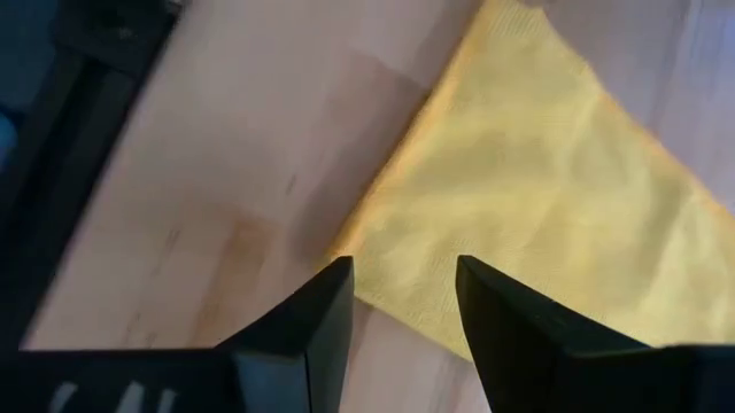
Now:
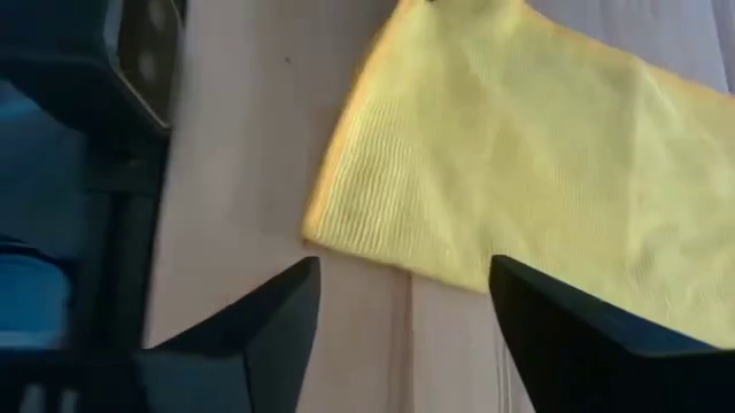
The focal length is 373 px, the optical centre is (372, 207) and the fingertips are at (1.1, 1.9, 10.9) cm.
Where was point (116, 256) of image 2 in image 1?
[73, 129]
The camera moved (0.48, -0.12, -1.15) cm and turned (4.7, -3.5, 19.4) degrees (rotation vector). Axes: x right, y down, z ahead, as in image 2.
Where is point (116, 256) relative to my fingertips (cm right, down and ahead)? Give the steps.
Same point in image 1: (73, 129)
Lens distortion: small
Corrected for the turn = (73, 129) rotated by (-4.7, 3.5, -19.4) degrees = (106, 257)
Shift in x = 106 - 116 = -10 px
Pixels from centre = 106 - 372 = -266 px
Depth = (focal length * move right - pixels from centre * move ahead) / shift = (373 * 0.48 - (-266) * (-1.15)) / (-10) = (179.04 - 305.9) / (-10) = -126.86 / (-10) = 12.7 cm
Right of the camera = (x - centre x) * depth / focal length = (116 - 372) * 12.7 / 373 = -8.7 cm
Down from the camera = (y - centre y) * depth / focal length = (256 - 207) * 12.7 / 373 = 1.7 cm
Offset = (right, down, depth) - fingertips = (-8.7, 1.7, 12.7) - (1.1, 1.9, 10.9) = (-9.8, -0.2, 1.8) cm
Would the fingertips close on that exact spot? no
